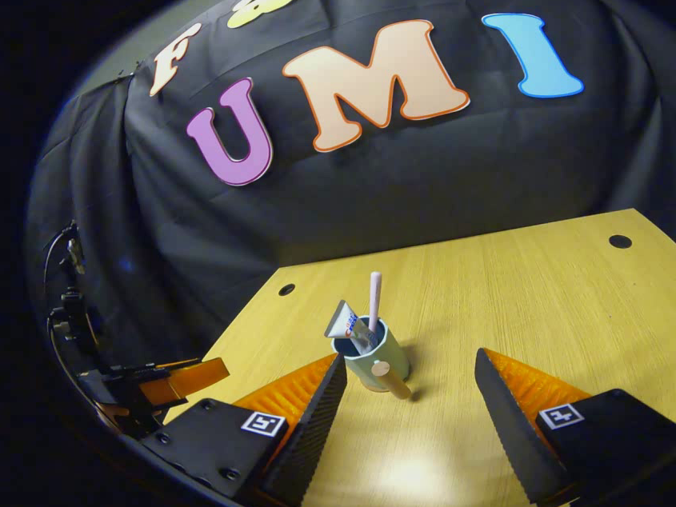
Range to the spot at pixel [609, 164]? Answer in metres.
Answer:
approximately 0.348 meters
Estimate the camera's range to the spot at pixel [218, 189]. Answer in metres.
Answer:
approximately 0.770 meters
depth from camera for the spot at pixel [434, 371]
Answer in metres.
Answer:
approximately 0.345 meters
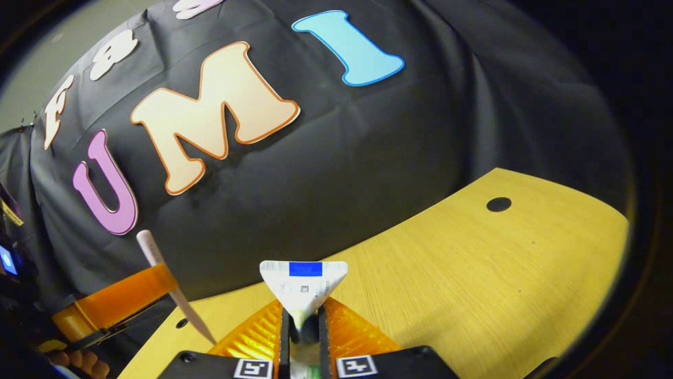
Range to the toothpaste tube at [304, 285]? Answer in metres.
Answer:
approximately 0.100 meters
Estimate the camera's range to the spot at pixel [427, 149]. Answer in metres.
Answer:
approximately 0.501 meters
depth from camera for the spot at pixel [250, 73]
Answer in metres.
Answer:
approximately 0.393 meters
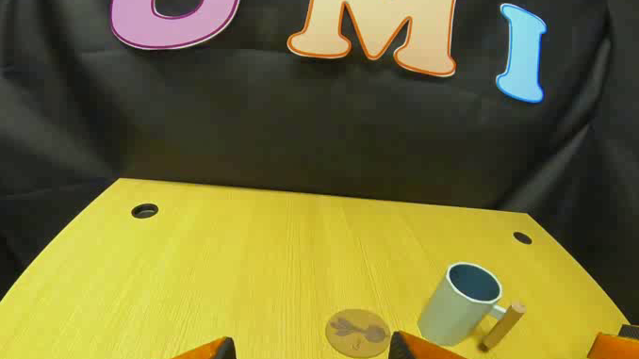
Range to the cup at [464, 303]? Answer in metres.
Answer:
approximately 0.257 meters
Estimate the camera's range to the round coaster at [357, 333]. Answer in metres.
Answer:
approximately 0.303 meters
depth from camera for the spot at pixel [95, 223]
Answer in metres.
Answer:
approximately 0.418 meters
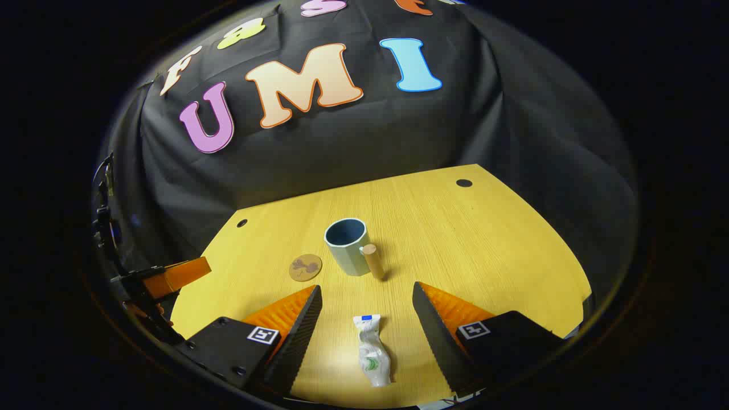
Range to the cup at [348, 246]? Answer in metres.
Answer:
approximately 0.301 meters
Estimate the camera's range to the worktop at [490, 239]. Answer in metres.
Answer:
approximately 0.337 meters
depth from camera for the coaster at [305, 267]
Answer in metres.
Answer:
approximately 0.396 meters
